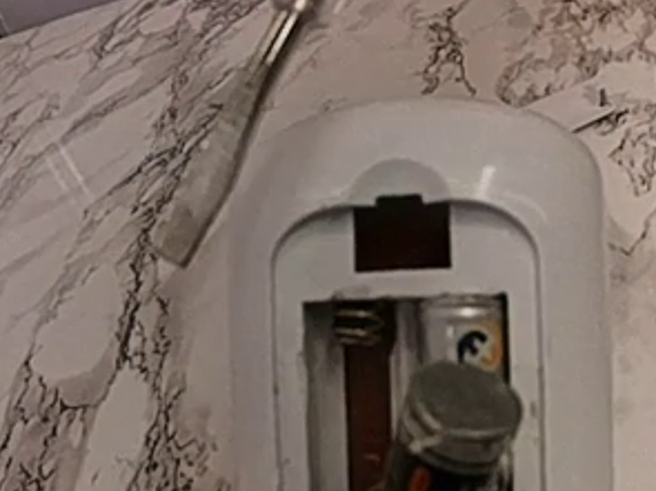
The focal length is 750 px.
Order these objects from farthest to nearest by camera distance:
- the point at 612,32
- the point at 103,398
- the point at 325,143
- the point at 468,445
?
the point at 612,32 > the point at 103,398 > the point at 325,143 > the point at 468,445

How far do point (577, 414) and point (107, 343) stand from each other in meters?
0.241

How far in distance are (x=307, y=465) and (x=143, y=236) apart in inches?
10.56

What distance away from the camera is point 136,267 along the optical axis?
1.037 feet

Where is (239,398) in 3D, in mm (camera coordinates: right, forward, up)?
(-10, 82, -17)

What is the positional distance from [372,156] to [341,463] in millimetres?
33

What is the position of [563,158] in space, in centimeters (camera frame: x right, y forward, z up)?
(2.5, 7.9, 1.0)

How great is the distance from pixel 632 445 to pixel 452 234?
0.139 m

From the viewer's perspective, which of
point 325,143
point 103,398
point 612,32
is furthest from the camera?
point 612,32

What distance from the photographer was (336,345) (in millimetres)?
81

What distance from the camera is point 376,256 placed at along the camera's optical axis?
0.078 meters

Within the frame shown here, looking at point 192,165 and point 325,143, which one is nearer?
point 325,143

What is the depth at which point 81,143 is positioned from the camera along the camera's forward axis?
430 mm

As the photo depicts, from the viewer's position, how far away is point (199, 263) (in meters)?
0.303

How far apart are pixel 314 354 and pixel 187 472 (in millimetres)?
163

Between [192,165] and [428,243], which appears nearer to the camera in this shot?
[428,243]

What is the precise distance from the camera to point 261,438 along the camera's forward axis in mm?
79

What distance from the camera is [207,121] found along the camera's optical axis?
0.393 metres

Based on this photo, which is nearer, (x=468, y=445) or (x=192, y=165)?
(x=468, y=445)

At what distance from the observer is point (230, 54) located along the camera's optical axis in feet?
1.487

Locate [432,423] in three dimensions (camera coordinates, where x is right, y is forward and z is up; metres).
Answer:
(0.009, 0.061, -0.015)

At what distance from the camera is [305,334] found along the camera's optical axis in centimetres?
7.9
